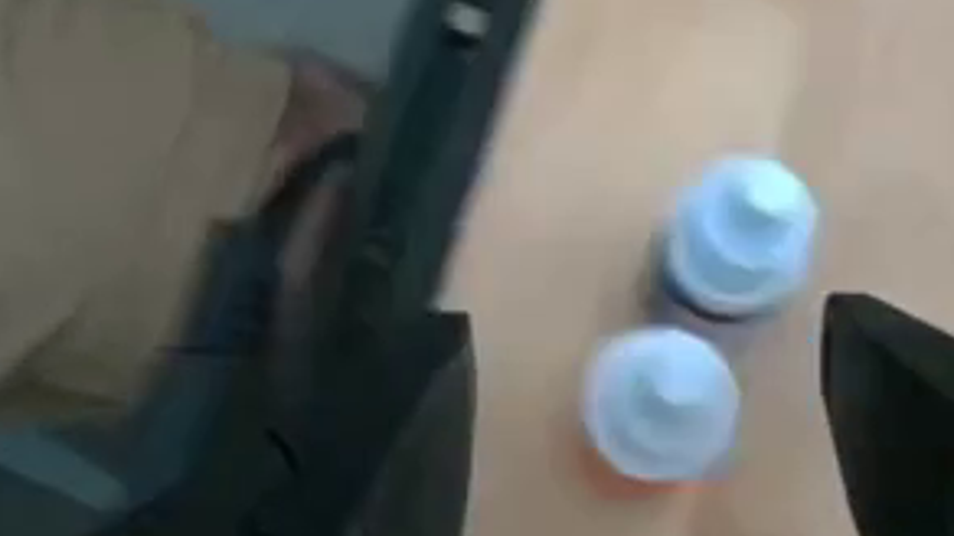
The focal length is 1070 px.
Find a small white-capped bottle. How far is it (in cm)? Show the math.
Pixel: (746, 217)
Edge pixels: (674, 208), (805, 274)
Apparent span = √((805 − 674)² + (274 − 208)²) = 147 px
True span ≈ 1.7 cm
Distance = focal length × true span ÷ apparent span = 1070 × 1.7 ÷ 147 = 12.4 cm
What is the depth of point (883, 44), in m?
0.175
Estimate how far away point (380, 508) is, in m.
0.069
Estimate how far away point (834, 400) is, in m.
0.106
